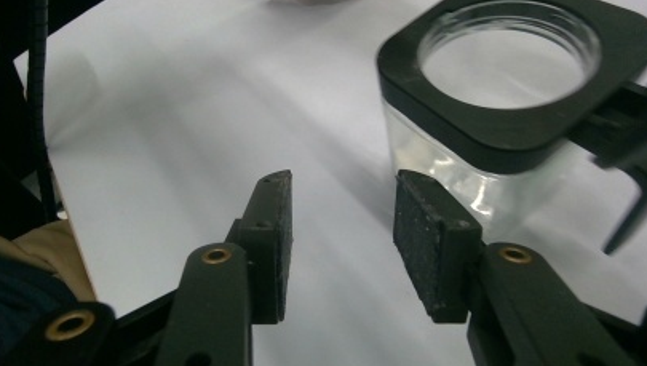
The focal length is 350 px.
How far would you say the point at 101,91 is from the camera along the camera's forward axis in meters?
0.331

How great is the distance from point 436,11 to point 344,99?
4.23 inches

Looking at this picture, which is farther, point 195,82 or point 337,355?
point 195,82

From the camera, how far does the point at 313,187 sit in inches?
8.43

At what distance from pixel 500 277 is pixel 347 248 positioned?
0.423 feet

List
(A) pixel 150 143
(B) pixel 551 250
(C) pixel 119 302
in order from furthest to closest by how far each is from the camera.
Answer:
(A) pixel 150 143, (C) pixel 119 302, (B) pixel 551 250

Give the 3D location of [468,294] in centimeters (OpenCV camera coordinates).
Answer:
(3.1, 2.4, 7.3)

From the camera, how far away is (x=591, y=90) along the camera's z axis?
107mm

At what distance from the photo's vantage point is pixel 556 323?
0.052 metres

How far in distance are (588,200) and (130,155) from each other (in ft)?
0.999

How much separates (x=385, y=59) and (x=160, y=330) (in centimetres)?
11.5

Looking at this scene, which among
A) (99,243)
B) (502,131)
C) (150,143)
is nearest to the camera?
(502,131)

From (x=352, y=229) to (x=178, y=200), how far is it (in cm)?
12.6

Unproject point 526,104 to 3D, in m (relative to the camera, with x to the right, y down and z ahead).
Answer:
(0.118, -0.046, 0.203)

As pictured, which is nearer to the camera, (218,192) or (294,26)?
(218,192)

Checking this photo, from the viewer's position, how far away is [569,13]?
125mm

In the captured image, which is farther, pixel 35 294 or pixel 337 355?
pixel 35 294

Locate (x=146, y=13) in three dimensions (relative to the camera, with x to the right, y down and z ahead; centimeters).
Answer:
(-19.8, -18.9, 38.1)

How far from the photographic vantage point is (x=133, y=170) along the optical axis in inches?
10.48

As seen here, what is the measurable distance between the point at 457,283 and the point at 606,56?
0.312 ft

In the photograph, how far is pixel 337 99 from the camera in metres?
0.245

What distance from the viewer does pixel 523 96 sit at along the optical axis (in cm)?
20.7

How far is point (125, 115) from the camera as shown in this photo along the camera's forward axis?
302 mm
